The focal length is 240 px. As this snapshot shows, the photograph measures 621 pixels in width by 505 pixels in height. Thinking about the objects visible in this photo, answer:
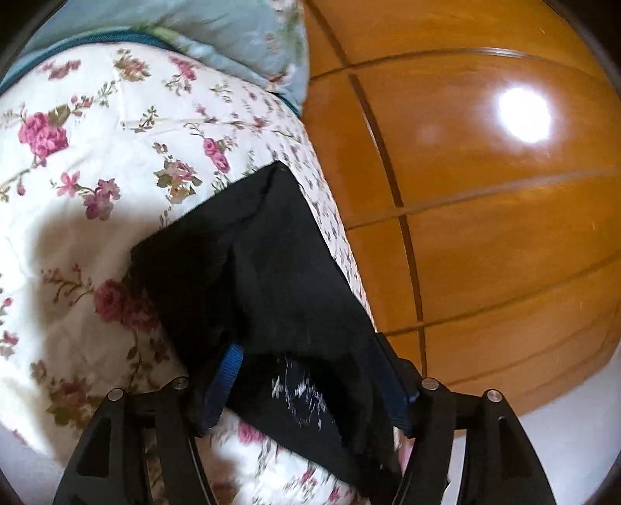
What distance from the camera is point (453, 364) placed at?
724mm

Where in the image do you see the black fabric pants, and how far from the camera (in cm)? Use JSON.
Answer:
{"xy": [264, 272], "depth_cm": 15.7}

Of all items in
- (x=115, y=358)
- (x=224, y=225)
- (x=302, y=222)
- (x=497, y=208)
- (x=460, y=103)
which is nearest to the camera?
(x=115, y=358)

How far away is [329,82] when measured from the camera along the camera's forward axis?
42.7 centimetres

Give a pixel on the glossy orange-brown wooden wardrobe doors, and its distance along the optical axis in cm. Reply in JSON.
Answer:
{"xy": [484, 232], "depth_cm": 50.5}

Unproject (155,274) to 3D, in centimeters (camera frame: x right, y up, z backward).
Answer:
(-6.3, -0.2, -8.7)

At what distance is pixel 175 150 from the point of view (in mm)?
104

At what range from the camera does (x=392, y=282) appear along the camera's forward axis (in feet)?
2.088

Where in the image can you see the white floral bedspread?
(97,155)

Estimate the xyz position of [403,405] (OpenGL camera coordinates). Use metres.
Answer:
(0.035, -0.048, -0.069)

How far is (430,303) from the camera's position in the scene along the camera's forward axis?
2.102 ft

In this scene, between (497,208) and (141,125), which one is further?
(497,208)

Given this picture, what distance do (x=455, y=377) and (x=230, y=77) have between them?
1.097 m

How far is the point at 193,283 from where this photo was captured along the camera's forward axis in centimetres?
10.5

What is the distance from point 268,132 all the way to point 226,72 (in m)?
0.096

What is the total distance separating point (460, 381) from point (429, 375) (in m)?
0.172

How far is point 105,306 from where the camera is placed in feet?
0.207

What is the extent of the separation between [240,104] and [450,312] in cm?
74.9

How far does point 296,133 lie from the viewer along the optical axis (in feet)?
1.166

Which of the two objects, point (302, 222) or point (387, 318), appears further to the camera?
point (387, 318)
